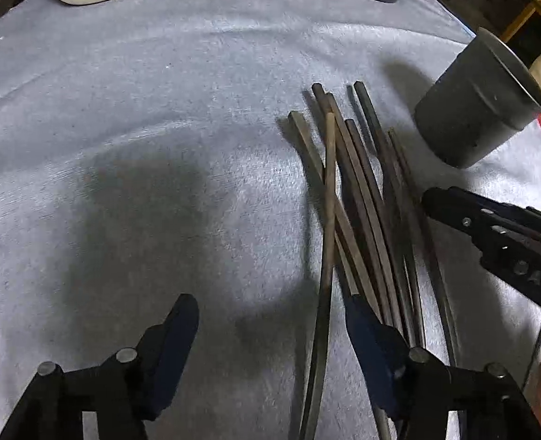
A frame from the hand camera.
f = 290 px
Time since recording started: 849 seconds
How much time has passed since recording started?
849 seconds have passed since recording started.
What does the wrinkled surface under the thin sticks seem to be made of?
It seems to be made of grey fabric.
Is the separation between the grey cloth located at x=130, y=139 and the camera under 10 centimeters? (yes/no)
no
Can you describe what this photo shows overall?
Several long, thin sticks, which look like chopsticks, lie loosely bunched on a grey surface. A dark grey, cup-like object is in the upper right corner. Black gripper parts reach in from the bottom and right edges.
